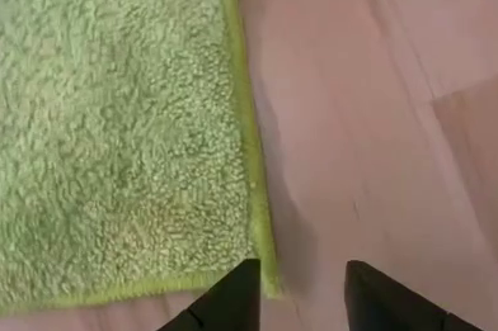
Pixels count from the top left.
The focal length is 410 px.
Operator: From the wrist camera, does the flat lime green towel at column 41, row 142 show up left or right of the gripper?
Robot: Left.
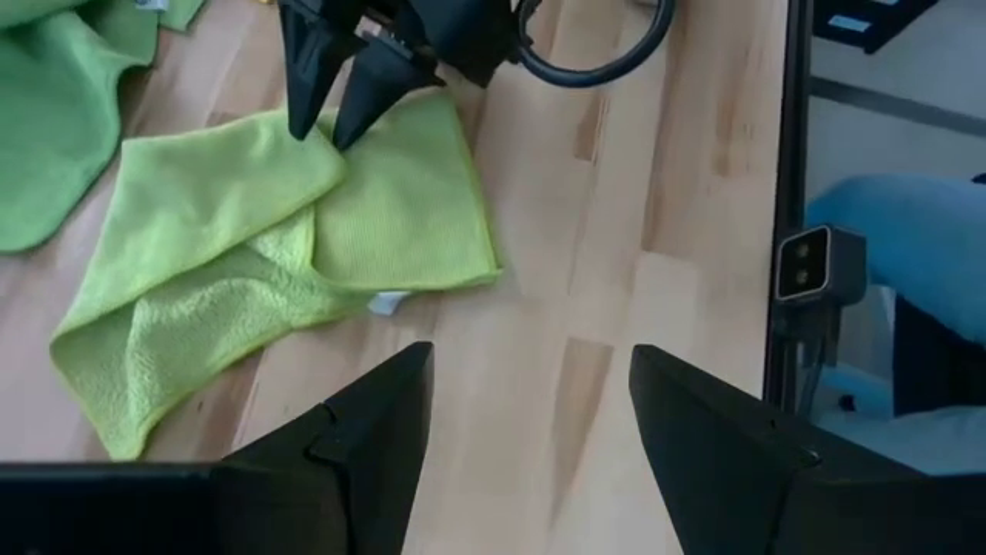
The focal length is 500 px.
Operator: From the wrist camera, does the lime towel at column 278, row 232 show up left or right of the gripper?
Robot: Left.
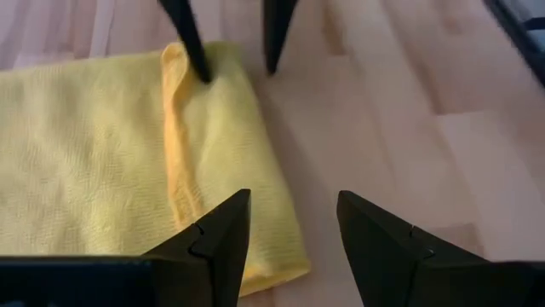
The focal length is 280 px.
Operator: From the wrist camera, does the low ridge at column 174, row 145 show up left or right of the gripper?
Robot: Left.
